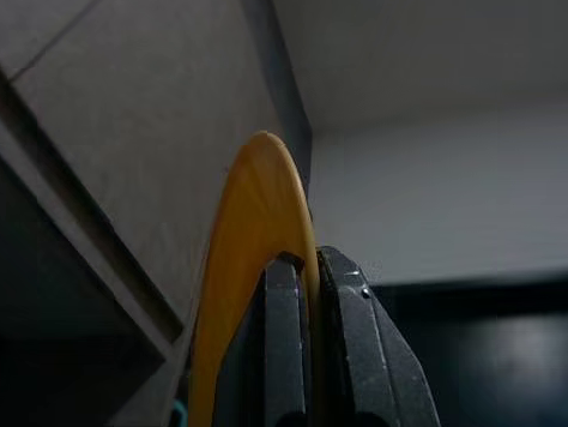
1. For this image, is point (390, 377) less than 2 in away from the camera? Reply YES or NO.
NO
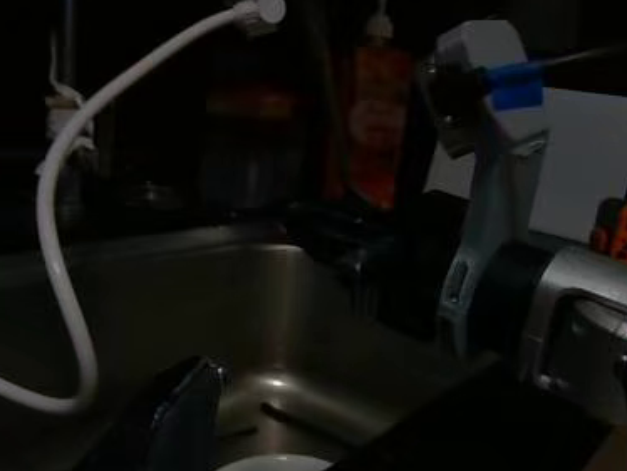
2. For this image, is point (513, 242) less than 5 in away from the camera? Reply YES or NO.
NO
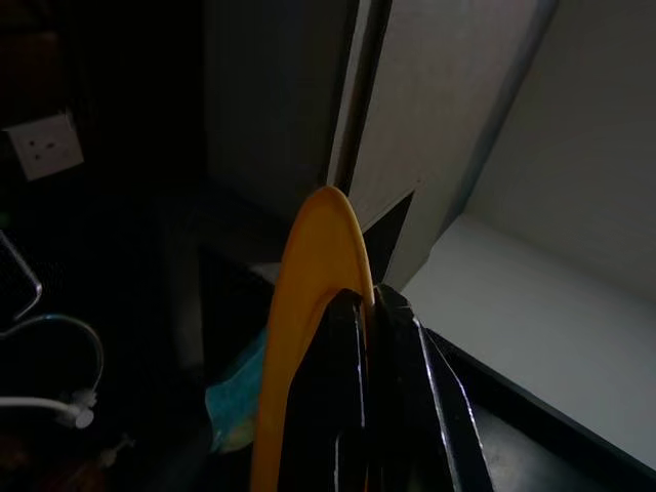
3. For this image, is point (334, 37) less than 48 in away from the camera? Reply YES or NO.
YES
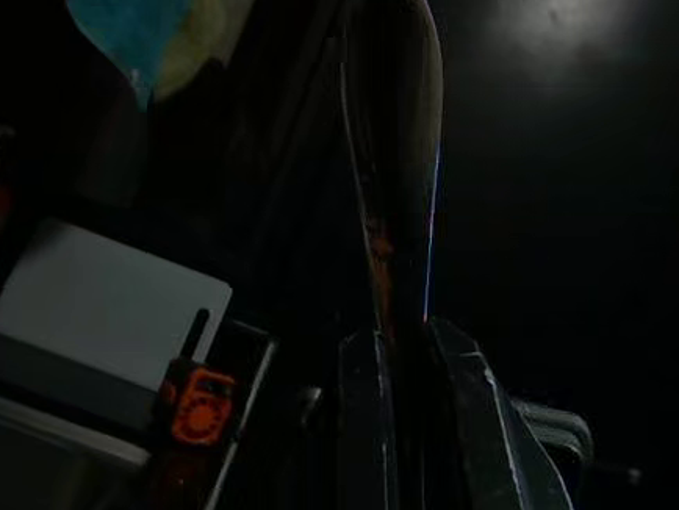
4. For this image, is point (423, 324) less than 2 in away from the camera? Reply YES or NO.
NO
